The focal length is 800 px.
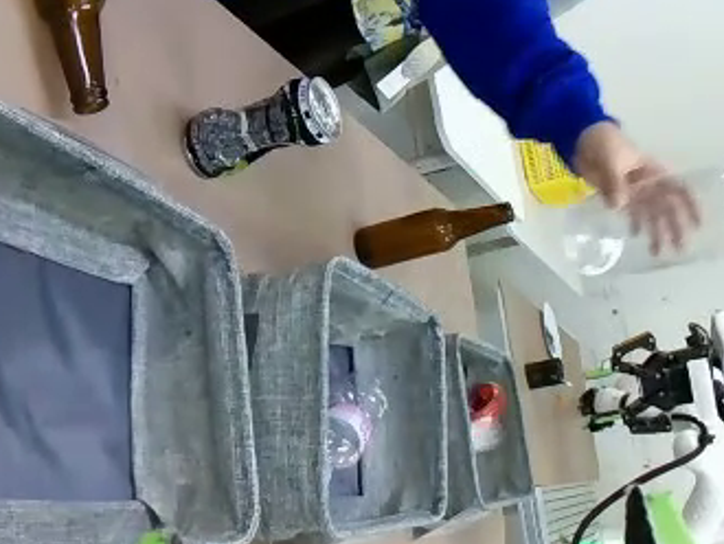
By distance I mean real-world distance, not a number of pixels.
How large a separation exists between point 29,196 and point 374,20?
2.453 feet

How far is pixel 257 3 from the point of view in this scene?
1074 millimetres

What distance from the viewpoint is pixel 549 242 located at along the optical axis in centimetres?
253.8

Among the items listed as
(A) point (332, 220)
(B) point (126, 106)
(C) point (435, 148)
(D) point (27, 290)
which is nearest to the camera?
(D) point (27, 290)

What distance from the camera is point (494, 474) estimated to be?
45.56 inches

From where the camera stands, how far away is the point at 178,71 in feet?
2.24

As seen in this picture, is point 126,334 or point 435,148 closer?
point 126,334

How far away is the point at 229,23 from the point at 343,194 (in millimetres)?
260

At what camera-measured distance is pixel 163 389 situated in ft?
1.82

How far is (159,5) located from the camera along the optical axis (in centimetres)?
67.4

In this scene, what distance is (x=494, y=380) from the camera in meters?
1.19

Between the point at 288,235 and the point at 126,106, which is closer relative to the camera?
the point at 126,106

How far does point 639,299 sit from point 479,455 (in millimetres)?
2427

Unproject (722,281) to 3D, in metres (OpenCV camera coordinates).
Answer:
(1.547, 0.027, 3.186)

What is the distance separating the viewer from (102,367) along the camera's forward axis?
1.683 ft

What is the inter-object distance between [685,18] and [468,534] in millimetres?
1963

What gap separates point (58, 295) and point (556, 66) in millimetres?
534

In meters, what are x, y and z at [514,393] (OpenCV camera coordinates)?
(0.237, 0.188, 1.214)

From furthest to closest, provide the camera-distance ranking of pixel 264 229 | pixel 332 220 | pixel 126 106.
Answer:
pixel 332 220
pixel 264 229
pixel 126 106

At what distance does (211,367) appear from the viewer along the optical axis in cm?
55.0

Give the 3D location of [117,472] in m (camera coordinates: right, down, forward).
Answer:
(-0.162, 0.131, 0.499)

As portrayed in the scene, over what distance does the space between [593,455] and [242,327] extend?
2.52 metres
